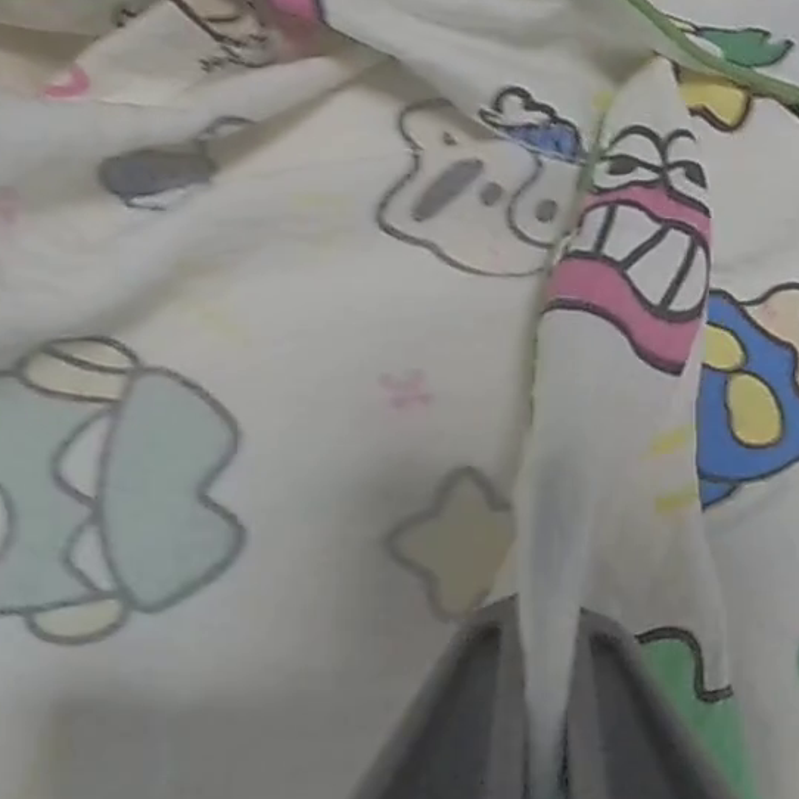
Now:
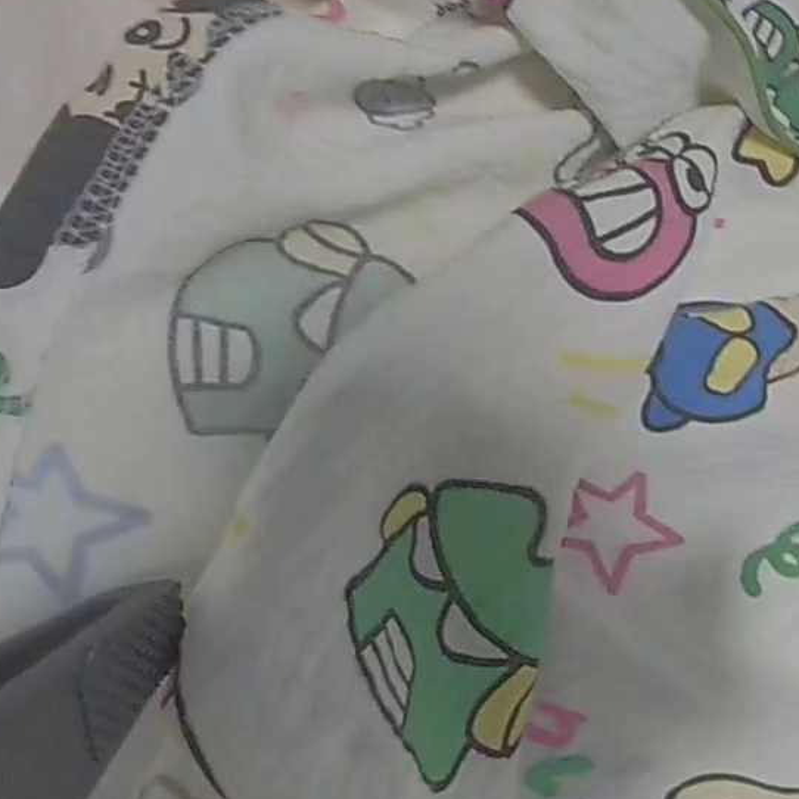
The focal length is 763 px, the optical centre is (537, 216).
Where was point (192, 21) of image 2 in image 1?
out of view
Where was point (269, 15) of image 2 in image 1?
out of view
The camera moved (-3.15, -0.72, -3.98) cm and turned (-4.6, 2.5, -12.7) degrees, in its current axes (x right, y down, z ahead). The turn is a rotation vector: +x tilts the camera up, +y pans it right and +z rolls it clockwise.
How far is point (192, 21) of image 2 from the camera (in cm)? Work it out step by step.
In image 1: out of view, so can't triangulate
Depth ≈ 11.7 cm
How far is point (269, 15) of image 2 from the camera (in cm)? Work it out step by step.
In image 1: out of view, so can't triangulate
Depth ≈ 12.6 cm
